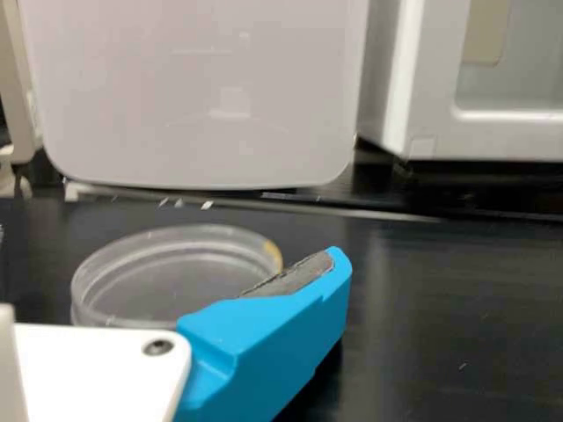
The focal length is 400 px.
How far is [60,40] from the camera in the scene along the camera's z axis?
308mm

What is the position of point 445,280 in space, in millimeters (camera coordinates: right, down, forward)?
(89, 38, 215)

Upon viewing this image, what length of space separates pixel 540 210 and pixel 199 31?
0.302m

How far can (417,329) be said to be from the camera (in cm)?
17.9

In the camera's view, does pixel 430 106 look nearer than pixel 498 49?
Yes

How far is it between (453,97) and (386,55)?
0.239 ft

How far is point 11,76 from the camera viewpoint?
13.39 inches

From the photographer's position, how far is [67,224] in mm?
273

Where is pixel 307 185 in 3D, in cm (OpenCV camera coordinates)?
(2.4, -2.3, 35.9)

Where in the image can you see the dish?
(166, 274)

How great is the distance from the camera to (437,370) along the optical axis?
15.7 centimetres

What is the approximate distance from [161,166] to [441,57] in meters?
0.239

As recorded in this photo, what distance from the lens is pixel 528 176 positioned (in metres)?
0.312

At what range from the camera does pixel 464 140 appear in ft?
1.006

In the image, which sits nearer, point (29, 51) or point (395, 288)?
point (395, 288)

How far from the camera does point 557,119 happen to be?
301mm

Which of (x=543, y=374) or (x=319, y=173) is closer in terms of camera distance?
(x=543, y=374)

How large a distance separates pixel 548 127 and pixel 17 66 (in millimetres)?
432
